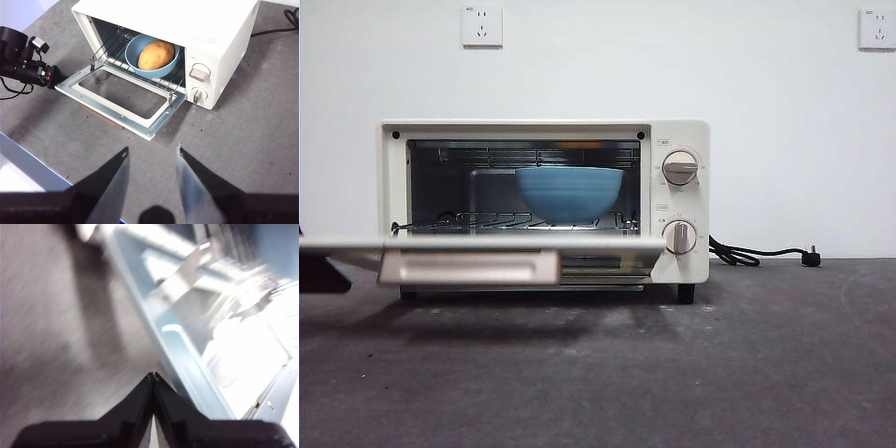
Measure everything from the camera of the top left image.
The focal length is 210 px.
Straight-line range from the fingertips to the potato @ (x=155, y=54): 34.8 cm.
